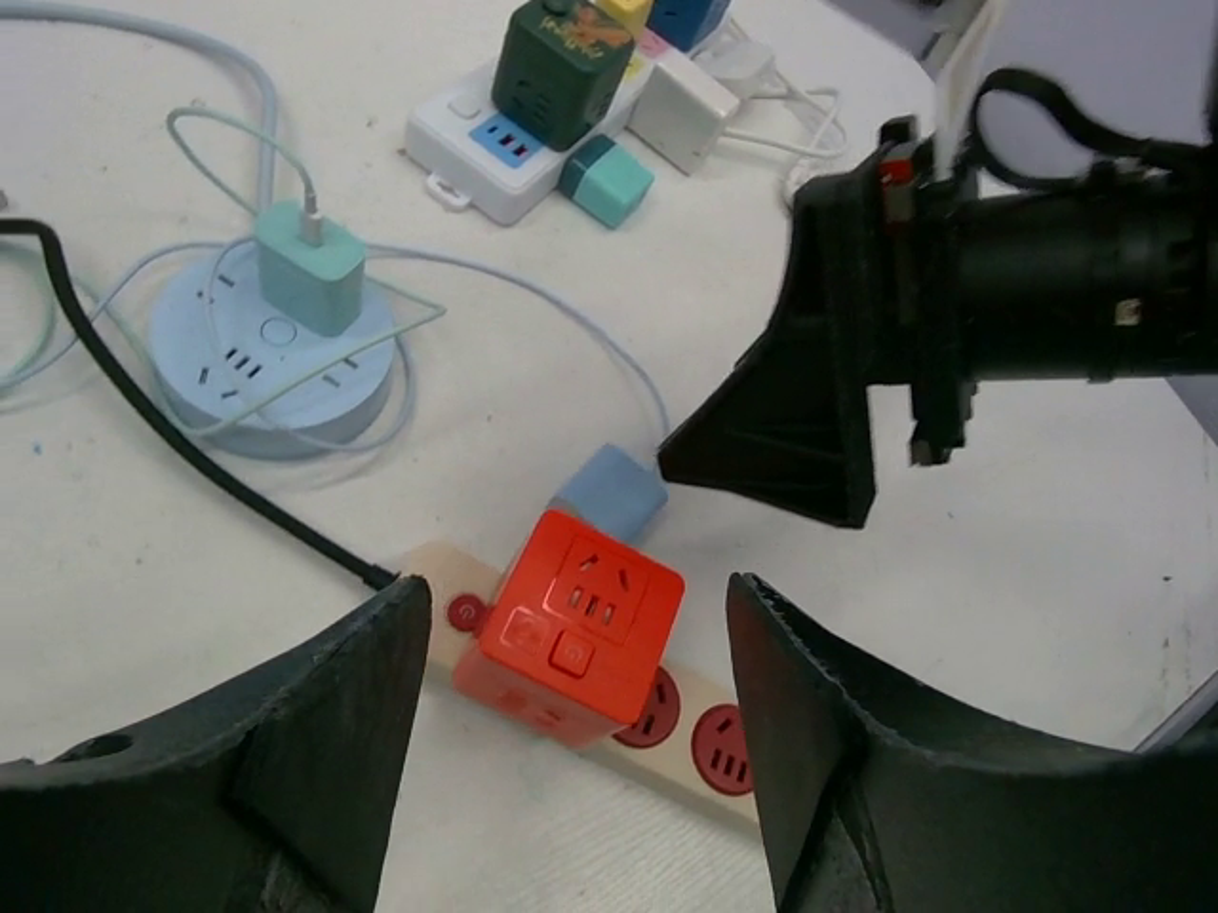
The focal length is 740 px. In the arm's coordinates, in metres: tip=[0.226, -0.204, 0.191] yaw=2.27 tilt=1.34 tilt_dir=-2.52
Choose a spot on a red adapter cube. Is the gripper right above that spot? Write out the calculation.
Red adapter cube: at (564, 655)
Going straight down, the gripper lands at: (455, 722)
Gap right in the image ≈ 0.022 m
Gap up in the image ≈ 0.009 m
Image right, in the arm's axes = (cos(yaw), sin(yaw)) = (cos(2.27), sin(2.27)) = (-0.644, 0.765)
Image up, in the arm's axes = (-sin(yaw), cos(yaw)) = (-0.765, -0.644)
Move = gap right × image right + gap up × image up = 0.022 × (-0.644, 0.765) + 0.009 × (-0.765, -0.644) = (-0.021, 0.011) m
Goal = tip + move = (0.226, -0.204) + (-0.021, 0.011) = (0.205, -0.193) m
Distance to move = √((-0.021)² + 0.011²) = 0.024 m
Lined up (within 0.02 m)? 0.024 ≥ 0.02, so no
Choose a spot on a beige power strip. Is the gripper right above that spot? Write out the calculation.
Beige power strip: at (453, 575)
Going straight down, the gripper lands at: (455, 722)
Gap right in the image ≈ -0.009 m
Gap up in the image ≈ 0.053 m
Image right, in the arm's axes = (cos(yaw), sin(yaw)) = (cos(2.27), sin(2.27)) = (-0.644, 0.765)
Image up, in the arm's axes = (-sin(yaw), cos(yaw)) = (-0.765, -0.644)
Move = gap right × image right + gap up × image up = -0.009 × (-0.644, 0.765) + 0.053 × (-0.765, -0.644) = (-0.035, -0.041) m
Goal = tip + move = (0.226, -0.204) + (-0.035, -0.041) = (0.191, -0.245) m
Distance to move = √((-0.035)² + (-0.041)²) = 0.054 m
Lined up (within 0.02 m)? 0.054 ≥ 0.02, so no
